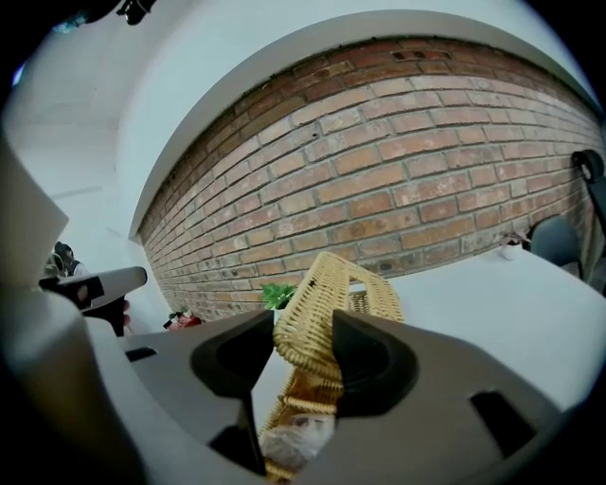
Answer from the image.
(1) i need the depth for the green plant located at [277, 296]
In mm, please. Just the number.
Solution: 323
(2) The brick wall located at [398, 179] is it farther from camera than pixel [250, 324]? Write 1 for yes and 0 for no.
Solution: 1
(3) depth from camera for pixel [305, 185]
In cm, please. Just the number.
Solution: 37.2
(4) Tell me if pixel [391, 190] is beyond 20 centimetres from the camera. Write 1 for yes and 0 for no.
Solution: 1
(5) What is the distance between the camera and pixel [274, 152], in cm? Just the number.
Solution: 37.4
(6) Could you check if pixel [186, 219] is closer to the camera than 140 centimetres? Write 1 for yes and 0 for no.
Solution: 1
